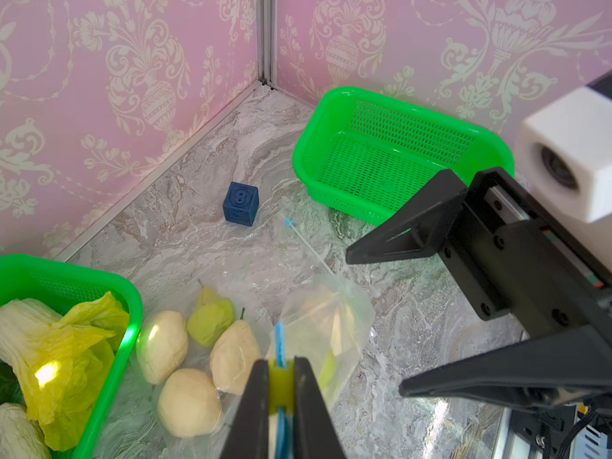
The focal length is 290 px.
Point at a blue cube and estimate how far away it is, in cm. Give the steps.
Pixel: (242, 196)
Edge pixels: (236, 223), (245, 184)
Apparent size = √((245 - 236)² + (223 - 184)²) = 40 px
Actual size ≈ 7.2 cm
Distance from the camera = focal length × actual size / apparent size = 290 × 7.2 / 40 = 52.2 cm
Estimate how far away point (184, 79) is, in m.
0.602
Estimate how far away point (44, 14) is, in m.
0.361
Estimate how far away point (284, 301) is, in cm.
50.3
